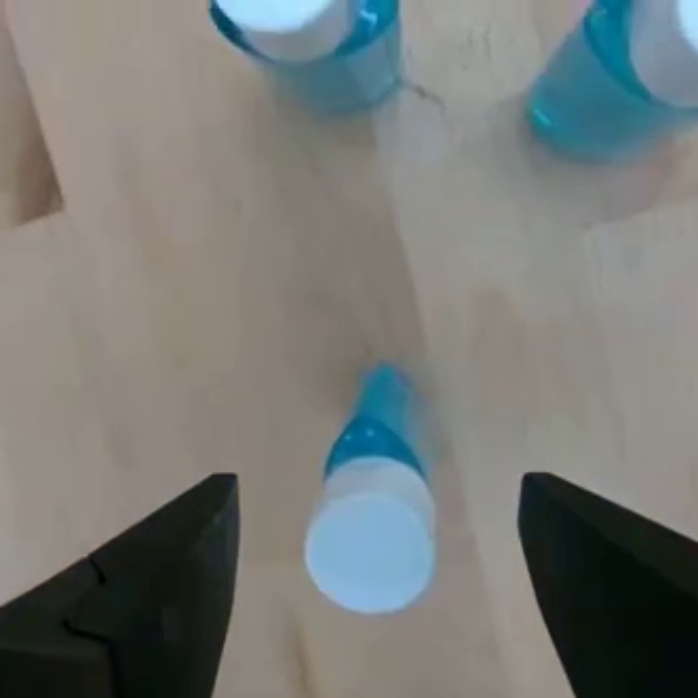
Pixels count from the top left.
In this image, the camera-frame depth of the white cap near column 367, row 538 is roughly 0.10m.
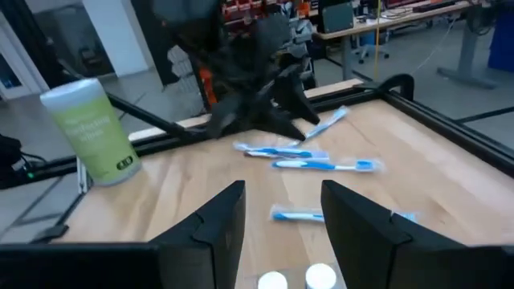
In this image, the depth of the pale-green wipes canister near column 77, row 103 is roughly 0.48m.
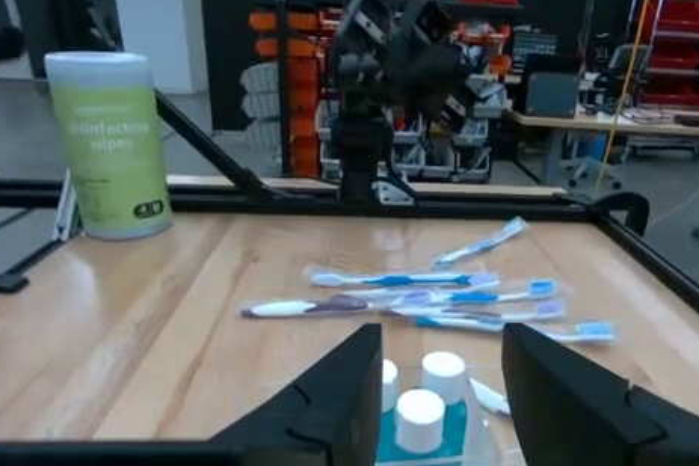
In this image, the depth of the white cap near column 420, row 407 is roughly 0.23m.
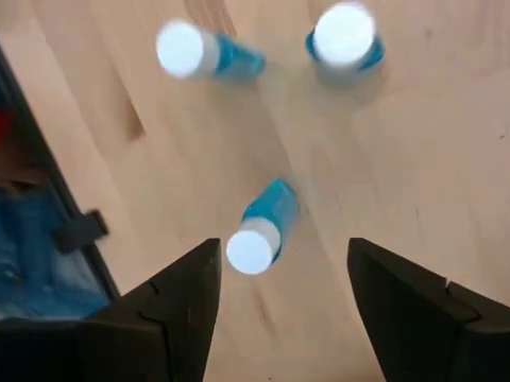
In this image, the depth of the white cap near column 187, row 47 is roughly 0.14m.
